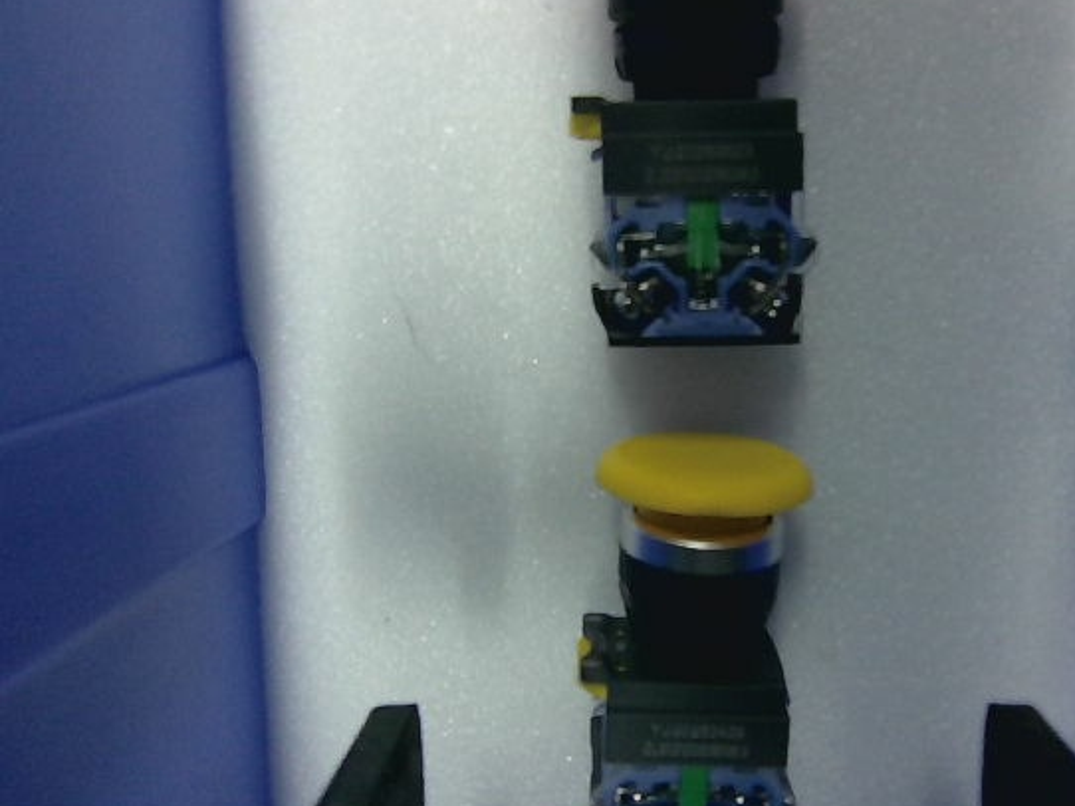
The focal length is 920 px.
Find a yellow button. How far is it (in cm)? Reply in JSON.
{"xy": [677, 473], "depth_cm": 16.0}
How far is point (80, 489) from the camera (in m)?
0.127
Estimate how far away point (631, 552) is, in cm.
16.1
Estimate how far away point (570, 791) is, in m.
0.195
